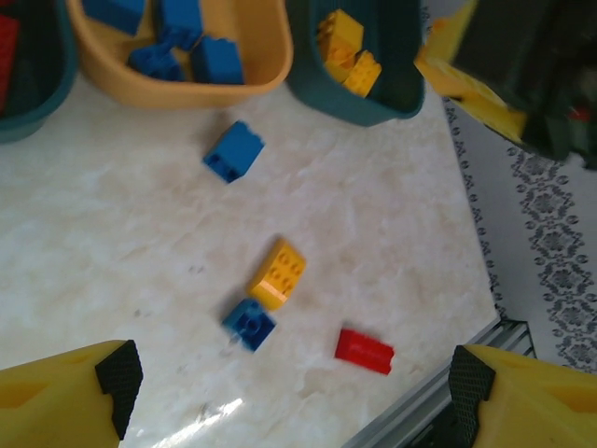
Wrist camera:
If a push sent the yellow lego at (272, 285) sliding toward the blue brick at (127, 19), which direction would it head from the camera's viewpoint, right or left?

Left.

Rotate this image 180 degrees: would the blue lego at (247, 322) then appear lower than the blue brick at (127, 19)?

No.

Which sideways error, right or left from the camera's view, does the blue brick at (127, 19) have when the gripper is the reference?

Left.

